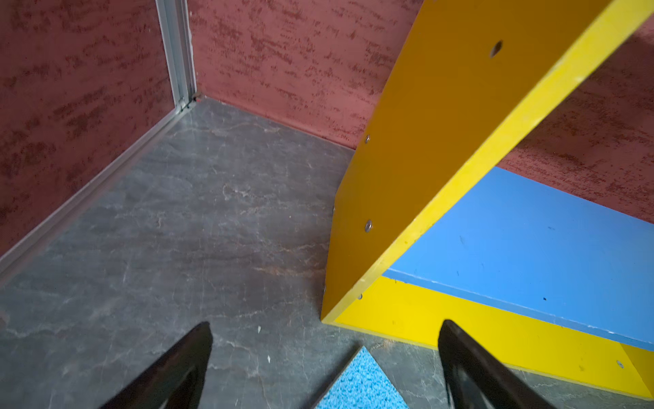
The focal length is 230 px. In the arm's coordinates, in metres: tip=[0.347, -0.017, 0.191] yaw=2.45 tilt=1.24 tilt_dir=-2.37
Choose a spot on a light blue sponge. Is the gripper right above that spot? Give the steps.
Light blue sponge: at (362, 389)
Going straight down, the gripper lands at: (271, 390)
Gap right in the image ≈ 0.090 m
Gap up in the image ≈ 0.002 m
Image right, in the arm's axes = (cos(yaw), sin(yaw)) = (cos(2.45), sin(2.45)) = (-0.770, 0.638)
Image up, in the arm's axes = (-sin(yaw), cos(yaw)) = (-0.638, -0.770)
Move = gap right × image right + gap up × image up = 0.090 × (-0.770, 0.638) + 0.002 × (-0.638, -0.770) = (-0.071, 0.056) m
New position = tip + move = (0.347, -0.017) + (-0.071, 0.056) = (0.276, 0.039) m
Distance to move = √((-0.071)² + 0.056²) = 0.090 m
Lined up (within 0.02 m)? 0.090 ≥ 0.02, so no
